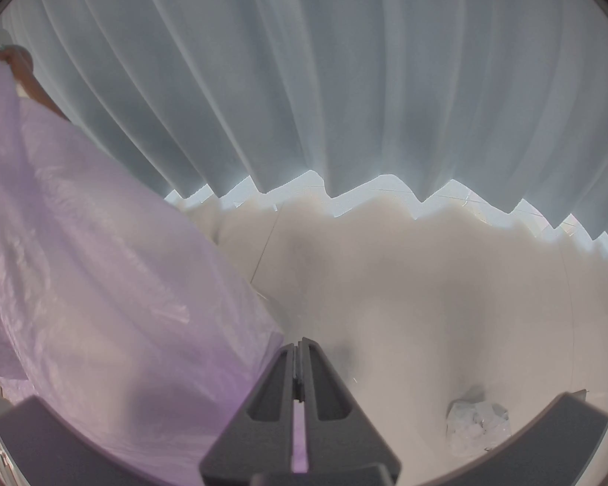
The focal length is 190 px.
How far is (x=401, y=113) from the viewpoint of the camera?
31.4cm

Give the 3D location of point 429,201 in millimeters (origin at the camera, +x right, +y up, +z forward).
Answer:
(320, 109, 433)

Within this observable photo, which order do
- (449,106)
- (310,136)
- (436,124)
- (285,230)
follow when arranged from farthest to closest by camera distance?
(285,230) > (310,136) > (436,124) > (449,106)

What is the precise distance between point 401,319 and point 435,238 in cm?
20.0

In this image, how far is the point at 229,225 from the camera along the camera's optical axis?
560 mm

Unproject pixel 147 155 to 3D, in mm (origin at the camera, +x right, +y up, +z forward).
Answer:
(-515, 294, 494)

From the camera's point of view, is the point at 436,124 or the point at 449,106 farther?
the point at 436,124

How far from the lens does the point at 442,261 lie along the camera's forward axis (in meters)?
0.350

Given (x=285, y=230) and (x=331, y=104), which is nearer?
(x=331, y=104)

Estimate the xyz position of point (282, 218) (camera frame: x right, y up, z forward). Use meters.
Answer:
(-0.058, 0.067, 0.519)

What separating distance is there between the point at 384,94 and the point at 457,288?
404 millimetres

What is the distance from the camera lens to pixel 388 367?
0.920 ft

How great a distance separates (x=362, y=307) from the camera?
13.78 inches

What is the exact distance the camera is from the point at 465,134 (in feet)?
0.919

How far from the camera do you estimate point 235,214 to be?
1.895 ft

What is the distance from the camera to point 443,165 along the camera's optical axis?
320 mm

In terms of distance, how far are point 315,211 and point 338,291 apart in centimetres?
22.4

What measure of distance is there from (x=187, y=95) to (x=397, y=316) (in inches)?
26.51

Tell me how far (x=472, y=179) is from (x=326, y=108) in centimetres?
37.6

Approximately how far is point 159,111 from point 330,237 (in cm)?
52.7

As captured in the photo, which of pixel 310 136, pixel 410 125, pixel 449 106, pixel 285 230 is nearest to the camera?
pixel 449 106

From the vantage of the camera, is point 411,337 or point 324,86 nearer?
point 324,86

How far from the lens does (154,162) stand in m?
0.522
